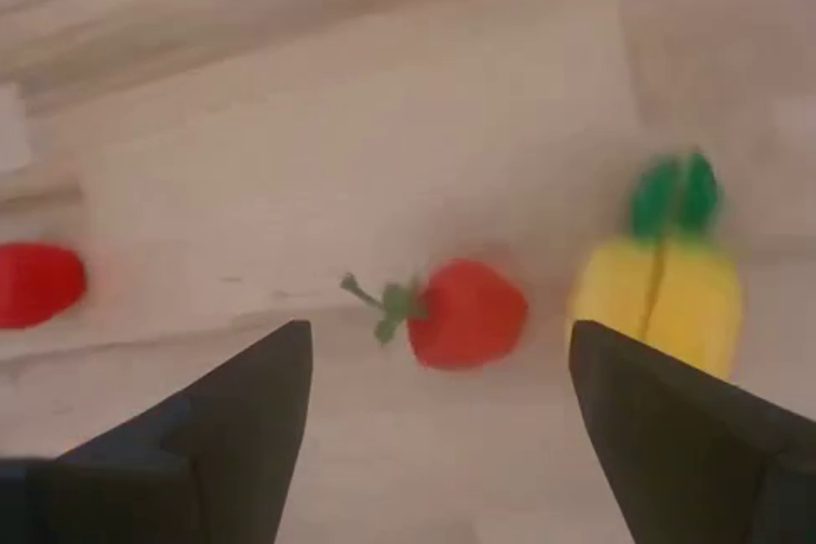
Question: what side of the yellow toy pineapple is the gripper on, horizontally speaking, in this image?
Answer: Left

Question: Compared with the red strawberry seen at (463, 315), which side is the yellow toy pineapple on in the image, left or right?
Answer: Right

